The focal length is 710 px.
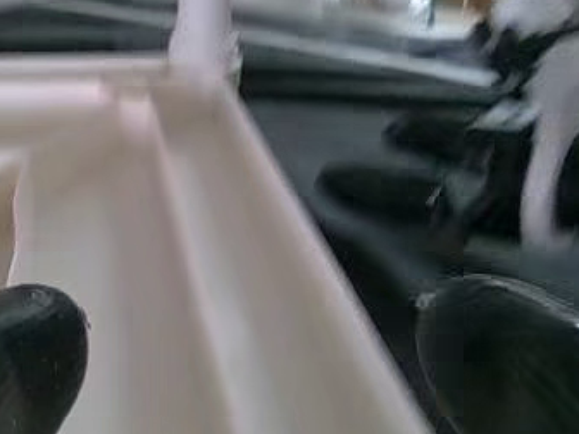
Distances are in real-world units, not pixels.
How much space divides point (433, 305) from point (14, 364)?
0.190 ft

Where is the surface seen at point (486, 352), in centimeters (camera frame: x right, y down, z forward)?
(2.4, 1.6, 8.8)

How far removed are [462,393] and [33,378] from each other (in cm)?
5.4

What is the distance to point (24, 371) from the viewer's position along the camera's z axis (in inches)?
3.04

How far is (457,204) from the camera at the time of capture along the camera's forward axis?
1.222ft

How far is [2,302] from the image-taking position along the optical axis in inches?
3.27

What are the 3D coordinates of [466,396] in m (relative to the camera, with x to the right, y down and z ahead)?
(0.022, 0.023, 0.092)

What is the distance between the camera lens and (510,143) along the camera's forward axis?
1.151 ft

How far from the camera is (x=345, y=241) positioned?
366mm

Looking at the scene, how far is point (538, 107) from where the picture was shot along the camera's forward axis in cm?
35.0

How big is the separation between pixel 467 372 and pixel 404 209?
0.305m

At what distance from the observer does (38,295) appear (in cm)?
8.9

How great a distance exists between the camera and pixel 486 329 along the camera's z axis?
0.088 metres

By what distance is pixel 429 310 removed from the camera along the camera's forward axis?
0.338 feet

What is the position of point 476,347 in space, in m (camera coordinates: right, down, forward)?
(0.023, 0.016, 0.090)
